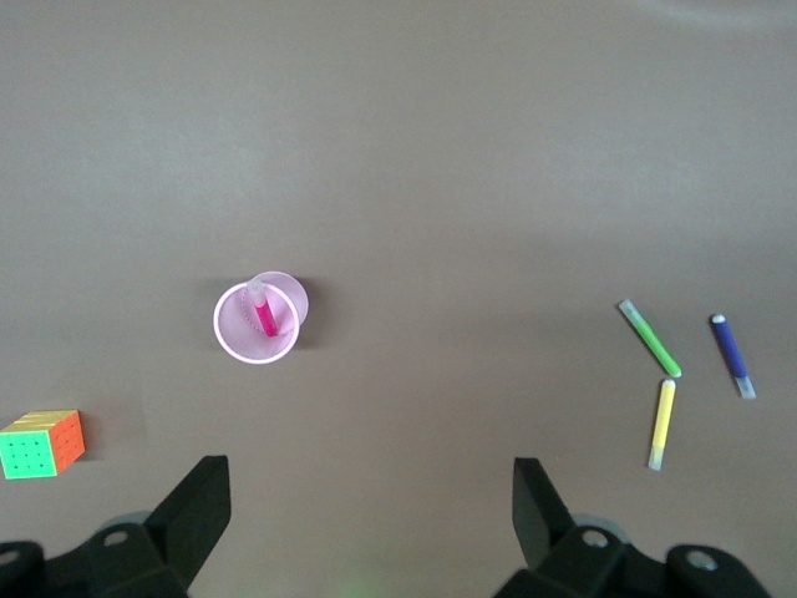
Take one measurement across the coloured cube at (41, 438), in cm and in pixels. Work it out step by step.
Physical size ≈ 8.1 cm
Edges: (40, 411), (43, 476)
Size in the image = √((43 − 40)² + (476 − 411)²) = 65 px
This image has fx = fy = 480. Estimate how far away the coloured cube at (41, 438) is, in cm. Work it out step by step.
Distance from the camera = focal length × physical size / size in the image = 480 × 8.1 / 65 = 59.8 cm
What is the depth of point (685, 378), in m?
0.652
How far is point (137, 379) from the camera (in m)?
0.615
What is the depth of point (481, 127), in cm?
57.3
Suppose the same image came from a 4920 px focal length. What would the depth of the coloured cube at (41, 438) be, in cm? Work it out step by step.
Distance from the camera = focal length × physical size / size in the image = 4920 × 8.1 / 65 = 613.1 cm
